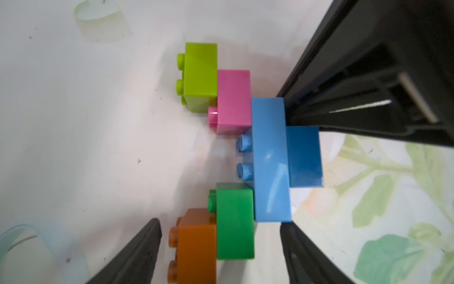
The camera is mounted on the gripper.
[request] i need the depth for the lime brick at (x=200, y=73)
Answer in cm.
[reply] roughly 10.1 centimetres
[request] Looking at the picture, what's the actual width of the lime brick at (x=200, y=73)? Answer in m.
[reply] roughly 0.022 metres
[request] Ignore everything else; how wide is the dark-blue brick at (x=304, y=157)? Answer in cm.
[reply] roughly 2.0 centimetres
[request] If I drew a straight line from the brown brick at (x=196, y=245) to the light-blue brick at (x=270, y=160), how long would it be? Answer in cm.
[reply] roughly 5.8 centimetres
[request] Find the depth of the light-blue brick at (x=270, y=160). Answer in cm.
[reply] roughly 9.1 centimetres
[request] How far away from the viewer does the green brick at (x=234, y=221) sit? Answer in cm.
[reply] roughly 8.7 centimetres
